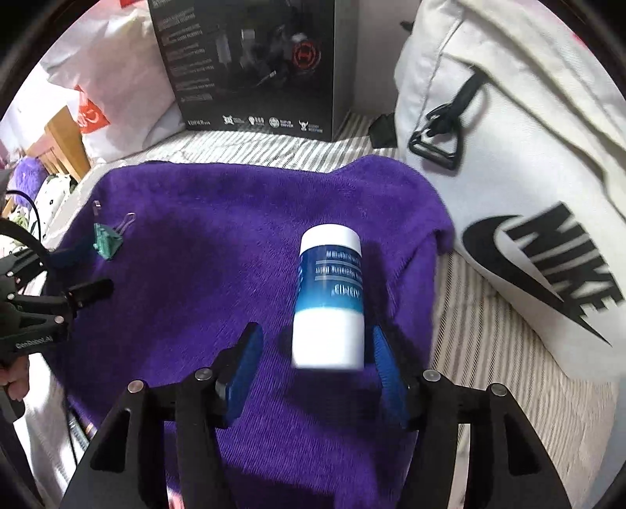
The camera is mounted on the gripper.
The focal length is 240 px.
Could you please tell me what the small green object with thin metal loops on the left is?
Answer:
It appears to be a green binder clip.
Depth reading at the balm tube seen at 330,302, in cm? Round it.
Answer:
Around 11 cm
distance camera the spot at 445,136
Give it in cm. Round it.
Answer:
Around 11 cm
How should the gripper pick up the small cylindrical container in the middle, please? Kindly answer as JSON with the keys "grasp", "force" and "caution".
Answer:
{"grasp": "Close the two jaws on opposite sides of its body", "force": "gentle but firm", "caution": "Avoid pulling on the cap, and try not to drag the fabric underneath"}
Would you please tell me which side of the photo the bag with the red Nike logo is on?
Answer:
The bag is on the right side, but its Nike logo is black rather than red.
